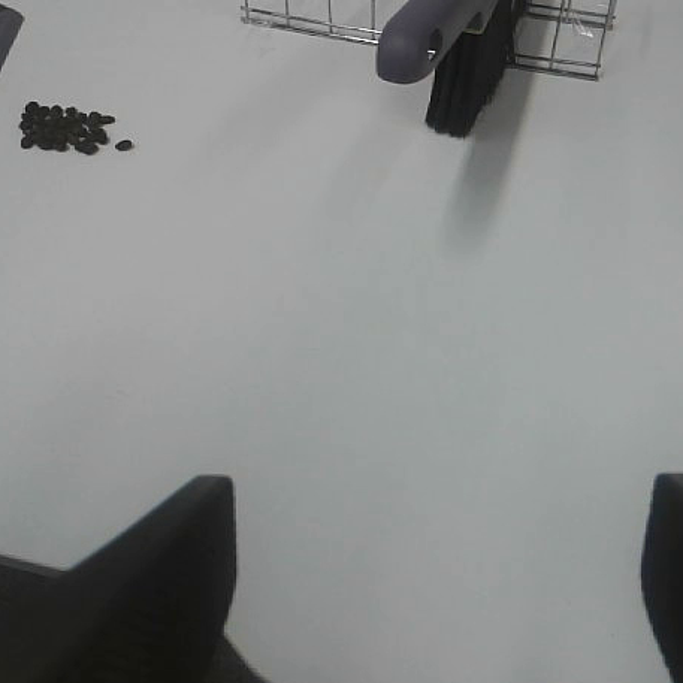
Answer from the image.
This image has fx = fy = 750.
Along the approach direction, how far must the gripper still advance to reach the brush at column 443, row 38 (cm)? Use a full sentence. Ignoring sideways offset, the brush at column 443, row 38 is ahead of the fingertips along the tool axis by 31.6 centimetres.
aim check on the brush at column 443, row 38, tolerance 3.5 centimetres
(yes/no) No
